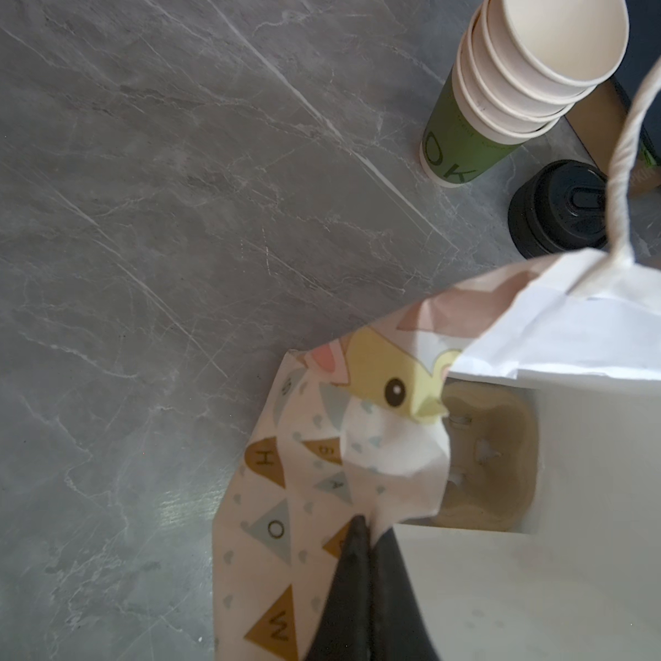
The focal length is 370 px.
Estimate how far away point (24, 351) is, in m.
0.273
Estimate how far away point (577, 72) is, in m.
0.218
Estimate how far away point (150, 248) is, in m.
0.300
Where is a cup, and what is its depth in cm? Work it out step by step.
Position in the image: (558, 42)
Endpoints: (494, 49), (625, 49)
Span in the image = 625 - 494 = 131 px
Real span ~ 8.1 cm
Distance = focal length * real span / span in the image = 370 * 8.1 / 131 = 22.9 cm
